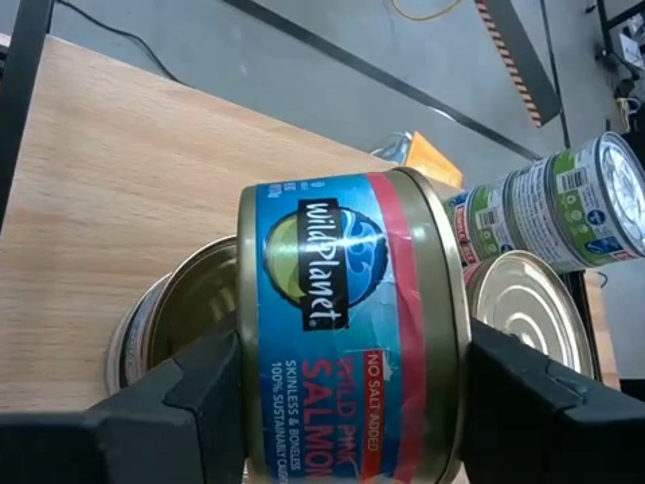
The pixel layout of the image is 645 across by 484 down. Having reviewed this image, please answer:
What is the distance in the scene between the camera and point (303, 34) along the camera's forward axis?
1791 mm

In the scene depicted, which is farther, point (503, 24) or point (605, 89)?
point (605, 89)

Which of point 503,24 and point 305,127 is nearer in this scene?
point 305,127

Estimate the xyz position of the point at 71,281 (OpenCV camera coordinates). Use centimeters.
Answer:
(-11.6, 1.8, 19.6)

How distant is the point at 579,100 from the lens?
11.090 ft

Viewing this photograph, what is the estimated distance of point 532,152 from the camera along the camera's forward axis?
2.728 m

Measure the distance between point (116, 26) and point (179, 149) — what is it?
1.357 metres

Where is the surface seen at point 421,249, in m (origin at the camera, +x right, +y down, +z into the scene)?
(0.020, 0.001, 0.088)

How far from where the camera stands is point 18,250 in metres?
0.186

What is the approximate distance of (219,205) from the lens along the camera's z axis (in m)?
0.251

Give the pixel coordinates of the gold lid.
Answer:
(176,316)

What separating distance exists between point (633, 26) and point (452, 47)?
2751 mm

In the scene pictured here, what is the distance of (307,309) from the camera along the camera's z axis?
3.27 inches

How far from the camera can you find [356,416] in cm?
8.3

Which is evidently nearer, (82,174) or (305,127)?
(82,174)

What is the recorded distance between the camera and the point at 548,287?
20.1cm

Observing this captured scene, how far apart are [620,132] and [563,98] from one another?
2.998ft

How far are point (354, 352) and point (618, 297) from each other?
3389 millimetres
